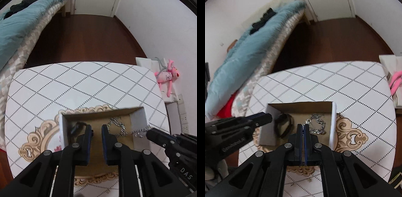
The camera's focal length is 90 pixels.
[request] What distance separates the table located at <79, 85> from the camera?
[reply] approximately 25.6 centimetres
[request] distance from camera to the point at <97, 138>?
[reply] approximately 21.3 centimetres
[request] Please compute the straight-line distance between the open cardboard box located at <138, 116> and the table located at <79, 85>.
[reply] approximately 17.8 centimetres
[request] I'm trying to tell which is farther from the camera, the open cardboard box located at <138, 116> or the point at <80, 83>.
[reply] the point at <80, 83>
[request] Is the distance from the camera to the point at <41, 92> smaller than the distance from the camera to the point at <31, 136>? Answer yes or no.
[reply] no
